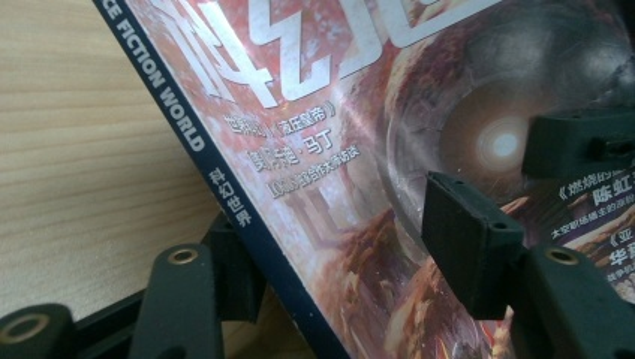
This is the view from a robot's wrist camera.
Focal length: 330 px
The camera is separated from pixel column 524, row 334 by 6 centimeters.
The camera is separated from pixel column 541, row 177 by 13 centimeters.
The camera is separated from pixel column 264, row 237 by 7 centimeters.
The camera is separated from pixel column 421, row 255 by 12 centimeters.
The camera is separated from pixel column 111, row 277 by 11 centimeters.
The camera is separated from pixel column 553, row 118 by 12 centimeters.
